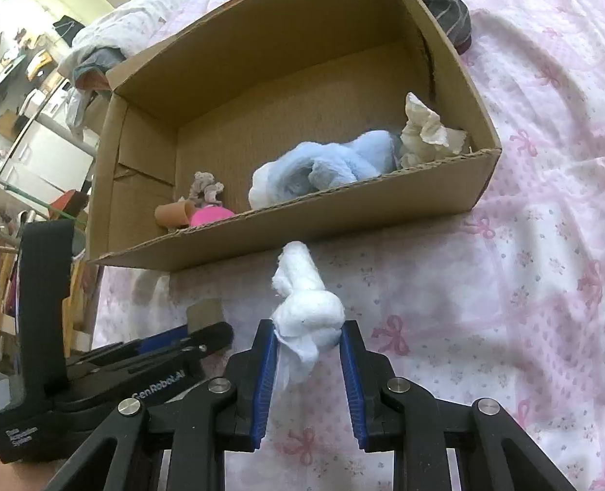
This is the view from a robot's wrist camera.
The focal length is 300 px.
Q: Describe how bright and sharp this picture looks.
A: Fairly bright, slightly soft
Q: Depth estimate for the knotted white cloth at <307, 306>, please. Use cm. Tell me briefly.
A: 11.3 centimetres or so.
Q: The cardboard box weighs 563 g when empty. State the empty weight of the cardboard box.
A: 563 g
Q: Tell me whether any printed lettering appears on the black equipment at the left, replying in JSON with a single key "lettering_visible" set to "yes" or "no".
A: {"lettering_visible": "yes"}
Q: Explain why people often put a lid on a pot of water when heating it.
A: A lid traps heat and steam, so the water boils sooner and uses less energy.
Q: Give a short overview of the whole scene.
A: A pair of dark gripper jaws with blue inner pads is near a bunched white cloth on a pale, pink-patterned sheet. Behind it is an open container with a few small items inside, including something soft and light blue. A cluttered area of the room shows at the upper left.
